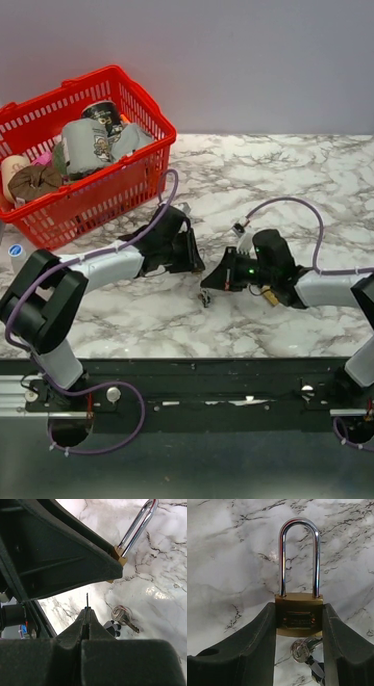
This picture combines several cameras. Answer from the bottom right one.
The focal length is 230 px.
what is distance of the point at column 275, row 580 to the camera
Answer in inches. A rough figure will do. Around 7 inches
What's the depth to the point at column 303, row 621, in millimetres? Around 109 millimetres
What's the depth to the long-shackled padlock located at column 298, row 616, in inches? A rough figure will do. Around 5 inches
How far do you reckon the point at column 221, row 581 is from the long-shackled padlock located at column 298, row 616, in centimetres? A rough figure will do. Around 7 centimetres
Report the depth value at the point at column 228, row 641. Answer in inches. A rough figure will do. Around 3 inches
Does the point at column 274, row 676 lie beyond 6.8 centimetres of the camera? No
